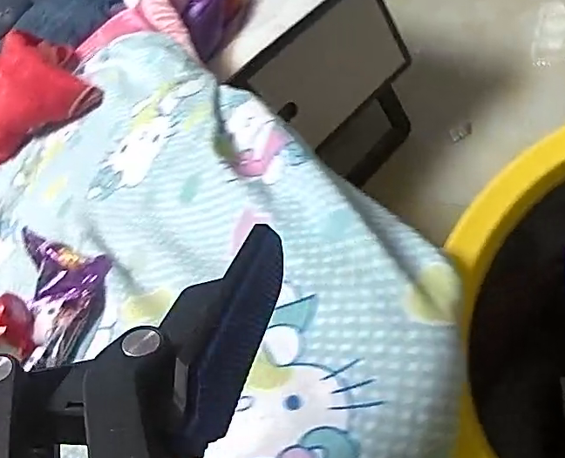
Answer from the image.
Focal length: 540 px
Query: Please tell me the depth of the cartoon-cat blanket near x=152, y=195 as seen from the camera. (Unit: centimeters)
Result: 37.4 cm
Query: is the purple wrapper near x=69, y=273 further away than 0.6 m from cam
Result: no
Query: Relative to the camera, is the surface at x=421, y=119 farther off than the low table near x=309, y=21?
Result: yes
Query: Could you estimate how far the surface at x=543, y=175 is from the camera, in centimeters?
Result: 27.6 cm
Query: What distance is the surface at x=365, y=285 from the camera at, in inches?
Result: 9.1 in
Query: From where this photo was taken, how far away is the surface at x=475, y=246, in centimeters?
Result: 27.6 cm
